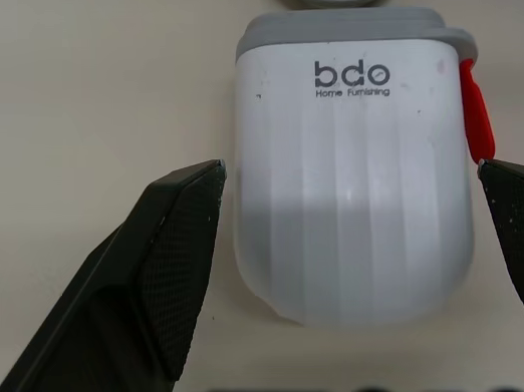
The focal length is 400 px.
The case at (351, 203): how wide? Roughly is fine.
6 centimeters.
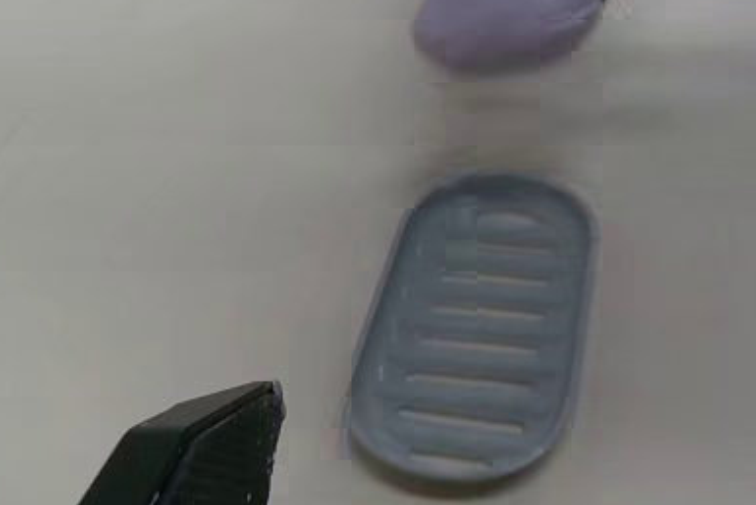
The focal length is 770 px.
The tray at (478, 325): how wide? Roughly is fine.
6 centimeters.
